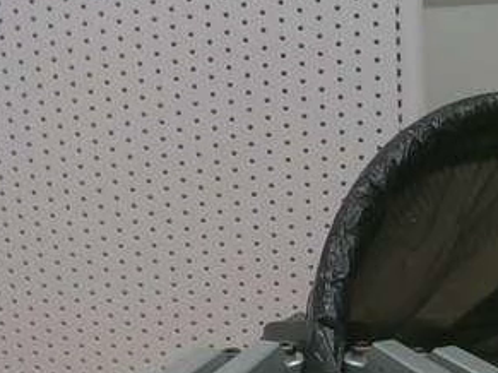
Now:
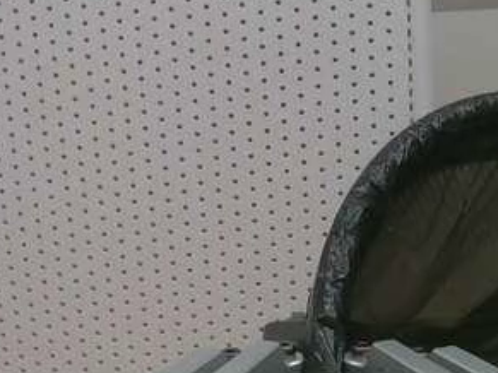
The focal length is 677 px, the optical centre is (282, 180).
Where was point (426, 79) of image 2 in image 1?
[416, 74]
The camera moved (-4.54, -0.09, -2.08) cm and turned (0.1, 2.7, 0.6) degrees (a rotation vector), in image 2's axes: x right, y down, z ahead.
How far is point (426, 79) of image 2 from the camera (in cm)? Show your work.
In image 1: (416, 74)
Lens distortion: small
Without the rotation = (416, 74) rotated by (-0.1, -2.7, -0.6) degrees = (382, 75)
Disparity in x = 382 - 426 = -44 px
Pixels from centre = 382 - 282 = 100 px
Depth = (focal length * move right - pixels from centre * move ahead) / disparity = (677 * (-4.54) - 100 * (-2.08)) / (-44) = (-3073.58 - (-208)) / (-44) = -2865.58 / (-44) = 65.1 cm
